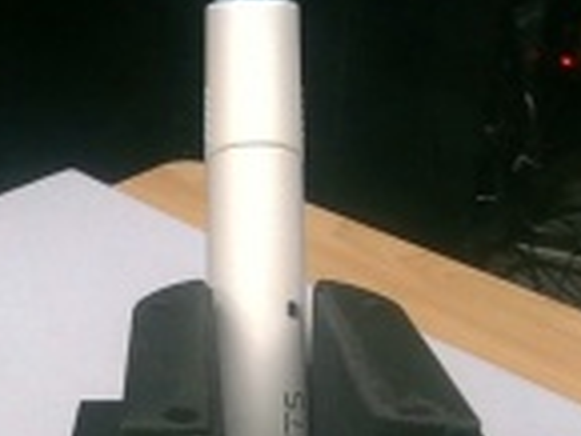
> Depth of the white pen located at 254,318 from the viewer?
0.093 metres
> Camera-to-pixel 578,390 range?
0.408 metres
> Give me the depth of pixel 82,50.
1.040 metres
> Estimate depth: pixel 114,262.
0.460 metres
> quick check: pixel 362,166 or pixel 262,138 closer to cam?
pixel 262,138
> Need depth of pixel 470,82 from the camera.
1.666 metres
